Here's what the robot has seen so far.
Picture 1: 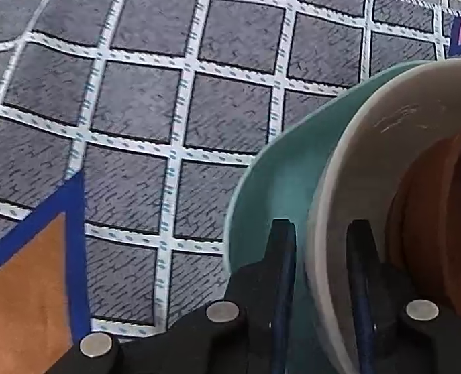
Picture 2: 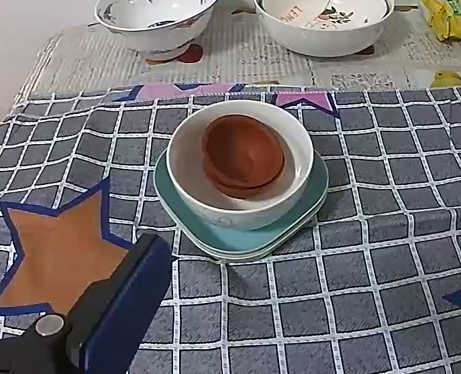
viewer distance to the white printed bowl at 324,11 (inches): 22.9
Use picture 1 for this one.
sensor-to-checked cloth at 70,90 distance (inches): 6.9
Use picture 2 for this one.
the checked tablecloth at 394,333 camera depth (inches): 11.9
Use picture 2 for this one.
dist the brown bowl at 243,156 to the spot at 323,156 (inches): 4.0
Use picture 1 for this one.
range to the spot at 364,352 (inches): 2.9
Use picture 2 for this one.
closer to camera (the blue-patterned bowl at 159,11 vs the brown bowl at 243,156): brown bowl
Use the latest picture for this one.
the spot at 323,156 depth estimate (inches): 16.5
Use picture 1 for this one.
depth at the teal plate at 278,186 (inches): 4.8
